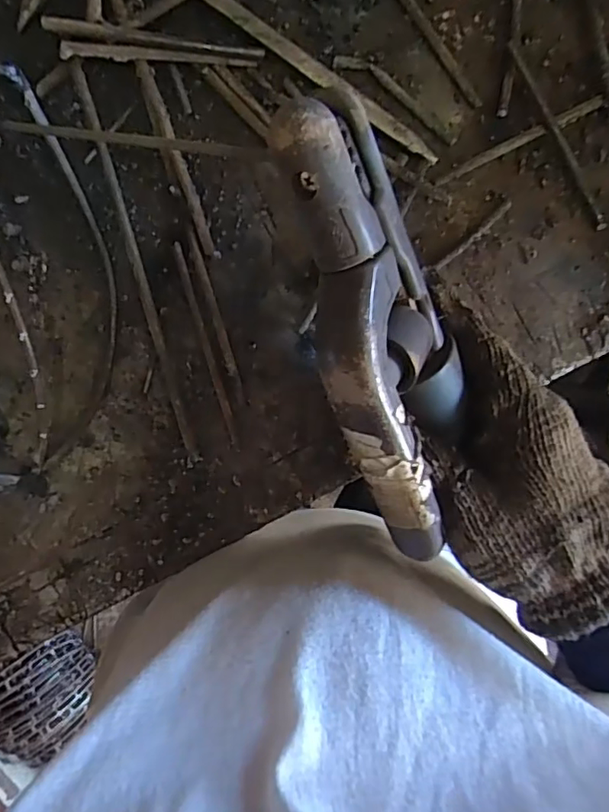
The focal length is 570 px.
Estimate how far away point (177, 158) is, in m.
0.299
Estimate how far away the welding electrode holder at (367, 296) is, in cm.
21.7
